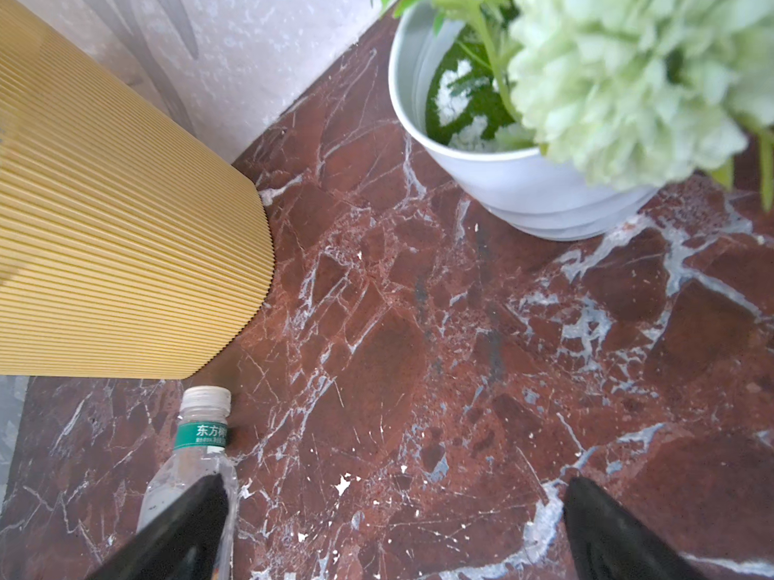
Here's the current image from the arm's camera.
Which way should the wrist camera pan, left or right, to bring the white plant pot seen at column 536, row 192 to the middle of the image?
Answer: right
Which way must the camera pan, right or left, for the white-capped bottle seen at column 199, row 457 to arrive at the middle of the frame?
Answer: left
Cropping away the half of the image with the part of the white plant pot seen at column 536, row 192, which half would be kept, left or right?
Answer: left
